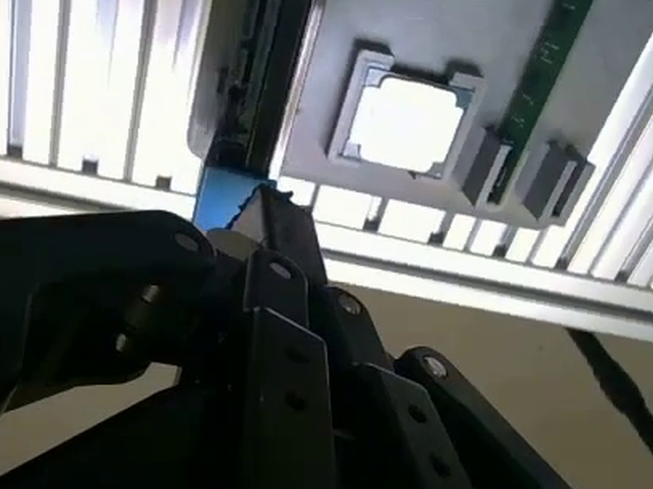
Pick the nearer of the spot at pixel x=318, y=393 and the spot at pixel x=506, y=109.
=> spot at pixel x=318, y=393
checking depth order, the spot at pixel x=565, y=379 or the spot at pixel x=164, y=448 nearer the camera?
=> spot at pixel x=164, y=448
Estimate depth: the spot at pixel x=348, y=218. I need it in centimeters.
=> 36.1
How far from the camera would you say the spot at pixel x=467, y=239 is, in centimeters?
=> 37.8
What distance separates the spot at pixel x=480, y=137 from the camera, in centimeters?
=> 33.5
